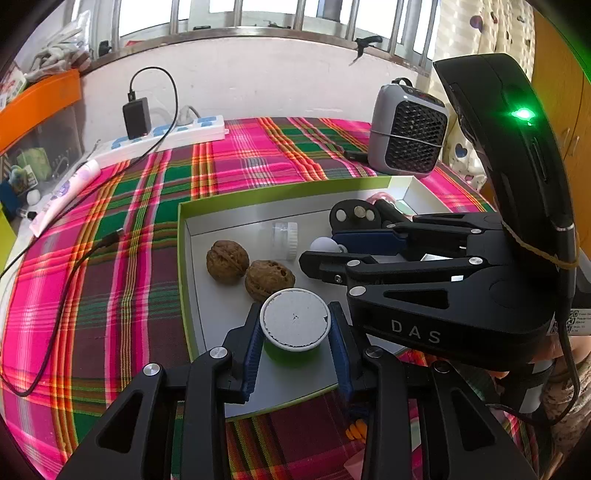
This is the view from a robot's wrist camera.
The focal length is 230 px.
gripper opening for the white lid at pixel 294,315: 3.3 cm.
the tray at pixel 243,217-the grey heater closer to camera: The tray.
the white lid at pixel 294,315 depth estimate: 10.5 cm.
